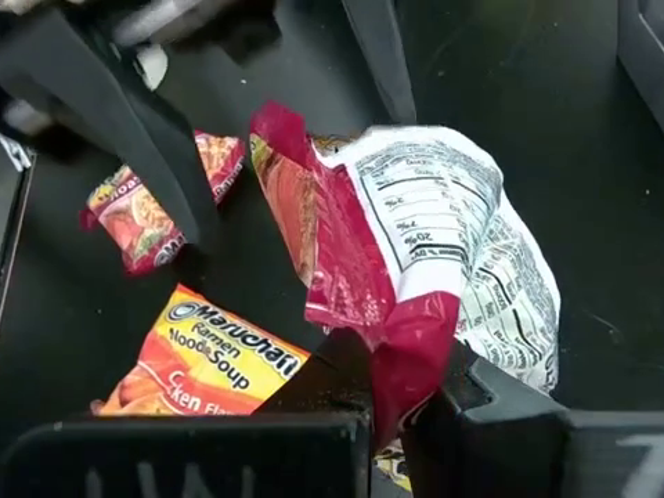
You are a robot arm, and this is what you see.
Q1. Who's farther from the camera here, the spot at 259,389 or the spot at 168,267?
A1. The spot at 168,267.

Q2. Who's farther from the camera here, the spot at 208,101 or the spot at 465,132?
A2. The spot at 208,101.

Q3. Who's farther from the camera here, the spot at 8,51 or the spot at 475,108?
A3. The spot at 475,108.

